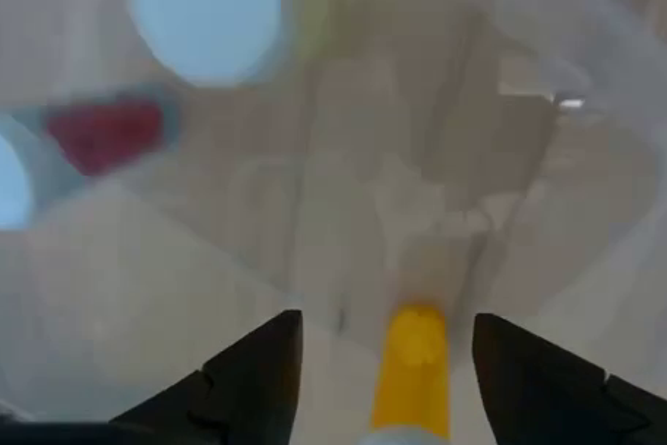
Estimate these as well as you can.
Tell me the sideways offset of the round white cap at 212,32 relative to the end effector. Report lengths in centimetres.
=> Left: 3.3 cm.
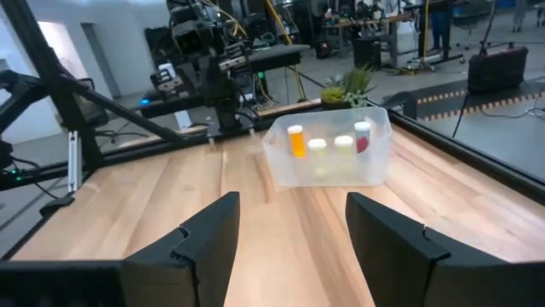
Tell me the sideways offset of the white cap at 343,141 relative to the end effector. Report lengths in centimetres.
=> Right: 10.3 cm.
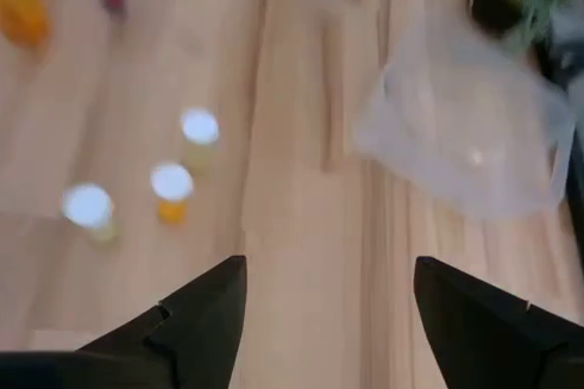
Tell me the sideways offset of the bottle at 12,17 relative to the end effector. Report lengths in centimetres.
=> Left: 23.6 cm.
